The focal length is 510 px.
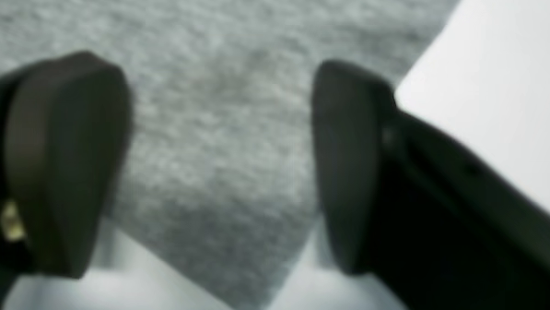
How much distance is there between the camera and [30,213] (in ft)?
0.253

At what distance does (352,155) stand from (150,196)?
57mm

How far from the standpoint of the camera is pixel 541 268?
64 millimetres

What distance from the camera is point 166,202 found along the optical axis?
12.4cm

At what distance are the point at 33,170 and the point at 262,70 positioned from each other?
0.202 feet

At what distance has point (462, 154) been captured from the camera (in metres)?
0.083

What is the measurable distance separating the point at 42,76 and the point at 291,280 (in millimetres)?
77

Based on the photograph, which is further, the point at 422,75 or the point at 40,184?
the point at 422,75

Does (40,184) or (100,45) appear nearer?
(40,184)

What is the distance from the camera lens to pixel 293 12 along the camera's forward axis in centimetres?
12.0

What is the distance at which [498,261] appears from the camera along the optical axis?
0.228 ft

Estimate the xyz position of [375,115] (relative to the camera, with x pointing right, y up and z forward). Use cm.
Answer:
(1.6, 0.6, 8.4)

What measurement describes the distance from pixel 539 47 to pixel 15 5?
0.126m

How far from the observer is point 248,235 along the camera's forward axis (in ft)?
0.413

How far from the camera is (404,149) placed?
84 mm

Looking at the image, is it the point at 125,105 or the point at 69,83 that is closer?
the point at 69,83

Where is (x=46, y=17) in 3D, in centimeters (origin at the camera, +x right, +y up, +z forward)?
(-5.9, 3.5, 12.1)

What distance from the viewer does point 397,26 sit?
11.9 cm

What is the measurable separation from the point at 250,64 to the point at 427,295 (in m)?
0.064

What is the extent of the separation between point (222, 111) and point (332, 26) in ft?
0.107

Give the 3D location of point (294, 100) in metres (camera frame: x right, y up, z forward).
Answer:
(0.004, 0.013, 0.121)
